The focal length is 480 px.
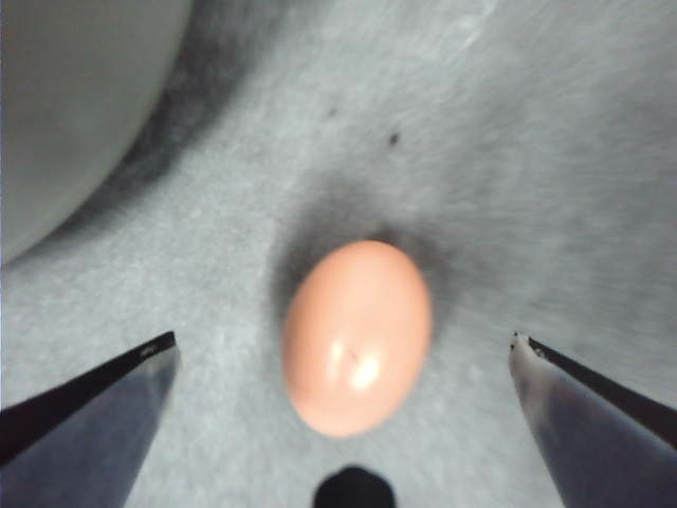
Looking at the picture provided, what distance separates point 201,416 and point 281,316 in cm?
4.6

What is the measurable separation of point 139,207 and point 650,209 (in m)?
0.182

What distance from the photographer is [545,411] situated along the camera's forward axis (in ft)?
0.374

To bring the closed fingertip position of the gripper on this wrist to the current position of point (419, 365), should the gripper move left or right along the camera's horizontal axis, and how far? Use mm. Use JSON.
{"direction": "right", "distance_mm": 22}

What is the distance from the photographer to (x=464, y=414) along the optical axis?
6.54 inches

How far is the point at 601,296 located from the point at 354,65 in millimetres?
119

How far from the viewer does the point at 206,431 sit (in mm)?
173

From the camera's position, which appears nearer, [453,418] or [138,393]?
[138,393]

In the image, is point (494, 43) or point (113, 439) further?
point (494, 43)

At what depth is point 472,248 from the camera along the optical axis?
168 mm

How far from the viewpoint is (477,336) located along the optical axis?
16.7 cm

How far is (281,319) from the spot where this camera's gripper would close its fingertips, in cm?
4.6

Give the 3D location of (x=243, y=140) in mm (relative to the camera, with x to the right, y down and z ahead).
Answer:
(-38, -42, 178)

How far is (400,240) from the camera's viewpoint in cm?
17.1

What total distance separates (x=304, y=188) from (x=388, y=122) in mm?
39

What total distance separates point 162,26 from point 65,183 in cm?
5.3

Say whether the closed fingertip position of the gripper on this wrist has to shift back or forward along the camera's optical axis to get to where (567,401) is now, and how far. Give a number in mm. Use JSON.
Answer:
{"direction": "back", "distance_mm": 29}

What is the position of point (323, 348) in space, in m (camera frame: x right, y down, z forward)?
(-0.007, 0.028, 0.140)

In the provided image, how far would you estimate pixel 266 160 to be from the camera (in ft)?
0.579

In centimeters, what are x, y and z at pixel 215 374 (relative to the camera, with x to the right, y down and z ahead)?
(-4.8, 4.4, 17.4)

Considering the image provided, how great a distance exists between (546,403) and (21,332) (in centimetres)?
18.3

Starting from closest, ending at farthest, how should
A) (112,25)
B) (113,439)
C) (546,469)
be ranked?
1. (113,439)
2. (112,25)
3. (546,469)

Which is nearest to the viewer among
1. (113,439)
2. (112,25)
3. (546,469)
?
(113,439)

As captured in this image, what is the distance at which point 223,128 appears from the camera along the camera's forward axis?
0.178 m

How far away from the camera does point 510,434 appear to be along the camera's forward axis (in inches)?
6.47

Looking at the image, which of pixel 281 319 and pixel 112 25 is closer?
pixel 112 25

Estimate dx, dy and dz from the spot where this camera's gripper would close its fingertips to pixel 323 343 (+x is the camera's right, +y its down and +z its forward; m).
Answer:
(-0.007, 0.001, 0.006)
